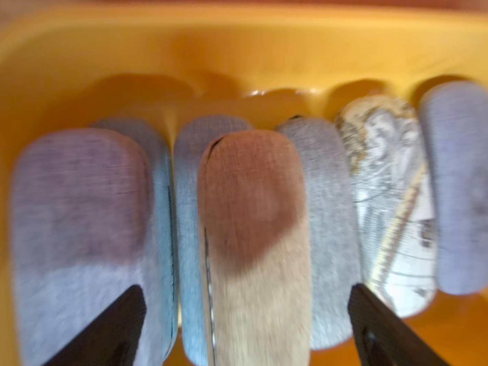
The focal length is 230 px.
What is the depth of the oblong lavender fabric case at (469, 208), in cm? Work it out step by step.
Physical span ≈ 15.3 cm
Endpoints: (455, 81), (479, 290)
Span in the image = sqrt((479 - 455)^2 + (290 - 81)^2) = 210 px
Distance = focal length * physical span / span in the image = 230 * 15.3 / 210 = 16.8 cm
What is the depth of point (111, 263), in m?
0.110
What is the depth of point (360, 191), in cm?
15.7
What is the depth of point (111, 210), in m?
0.108
